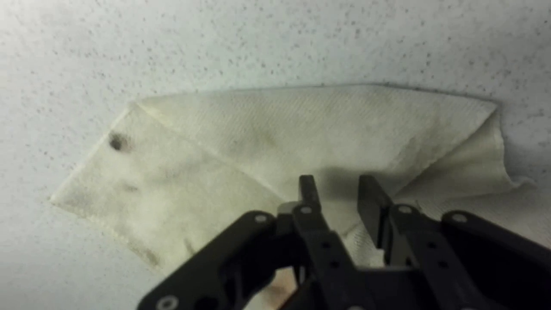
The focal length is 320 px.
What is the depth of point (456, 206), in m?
0.192
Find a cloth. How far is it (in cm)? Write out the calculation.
Position in the image: (201, 156)
Edges: (60, 187), (504, 169)
Size in the image = sqrt((504 - 60)**2 + (187 - 169)**2) = 444 px
True size ~ 31.0 cm
Depth = focal length * true size / size in the image = 320 * 31.0 / 444 = 22.3 cm
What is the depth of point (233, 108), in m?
0.190
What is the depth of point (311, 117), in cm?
18.4
